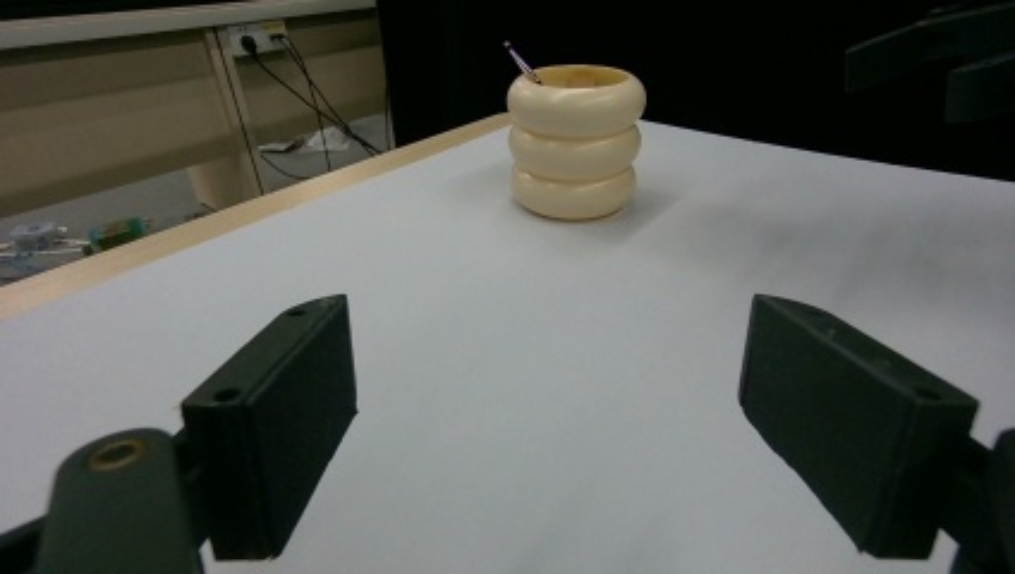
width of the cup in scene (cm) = 10
